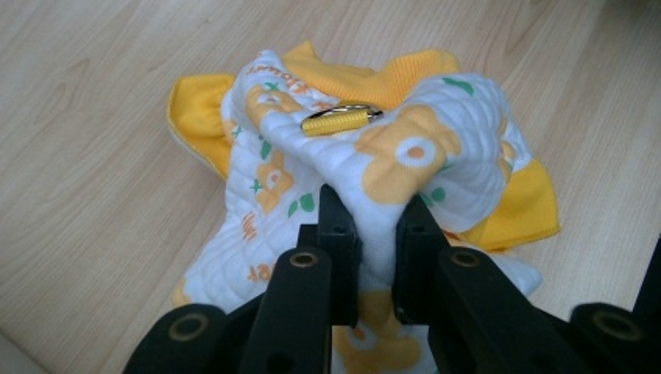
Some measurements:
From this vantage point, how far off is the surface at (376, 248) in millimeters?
85
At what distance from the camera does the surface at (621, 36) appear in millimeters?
245
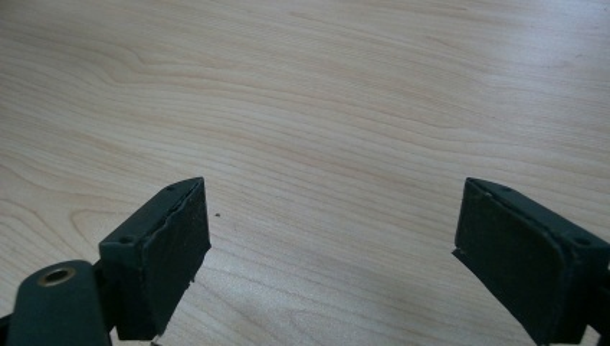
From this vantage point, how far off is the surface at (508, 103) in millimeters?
193
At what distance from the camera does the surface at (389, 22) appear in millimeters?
256
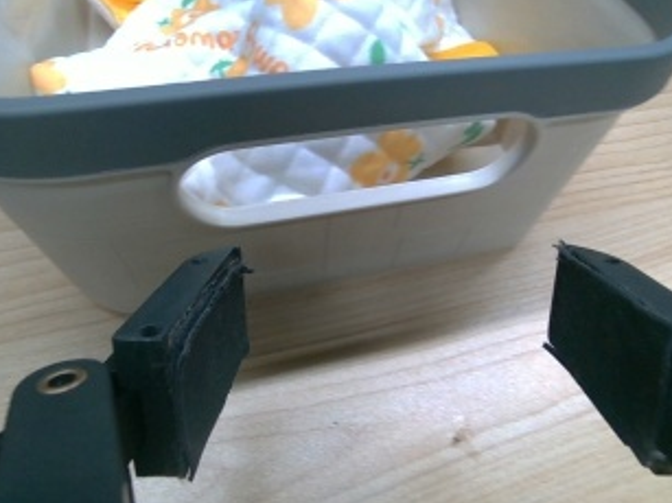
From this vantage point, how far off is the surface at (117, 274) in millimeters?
134
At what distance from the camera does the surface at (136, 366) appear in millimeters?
67
